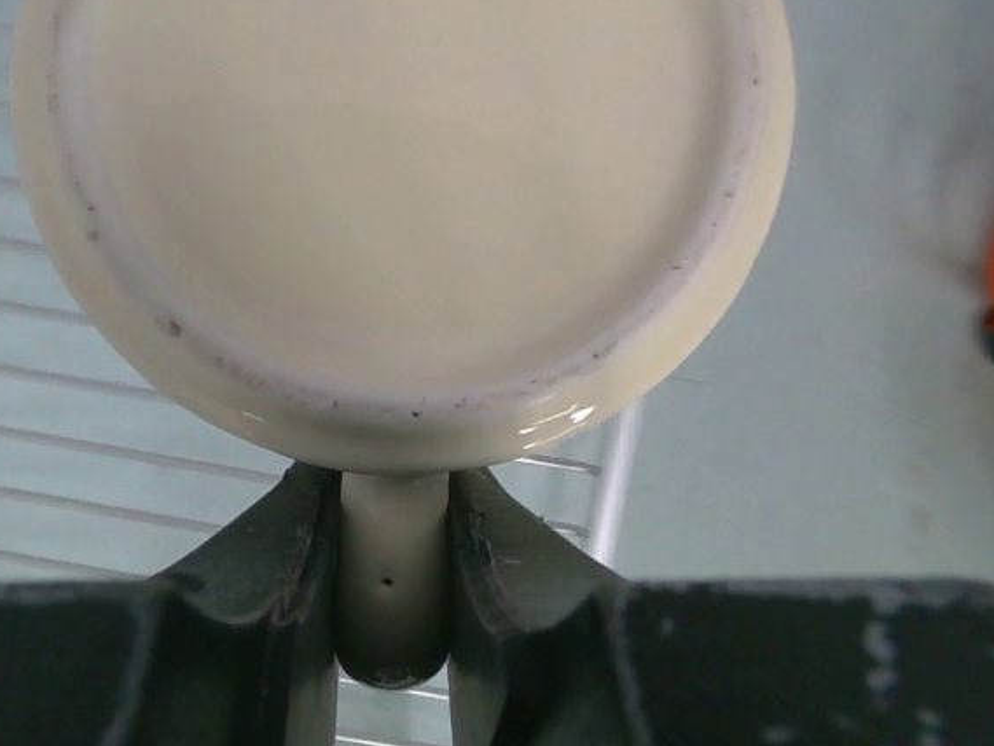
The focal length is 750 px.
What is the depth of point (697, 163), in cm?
9.6
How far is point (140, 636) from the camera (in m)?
0.033
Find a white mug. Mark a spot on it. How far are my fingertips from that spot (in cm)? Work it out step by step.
Where the fingertips would meet: pixel (404, 447), depth ≈ 14.9 cm
White mug: pixel (406, 154), depth ≈ 9.5 cm
Forward = object depth - fingertip depth = 9.5 - 14.9 = -5.4 cm
Right of the fingertips ≈ 0.1 cm
Down from the fingertips ≈ -4.3 cm
Total distance = √(forward² + right² + down²) = √((-5.4)² + 0.1² + (-4.3)²) = 6.9 cm
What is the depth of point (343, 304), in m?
0.094
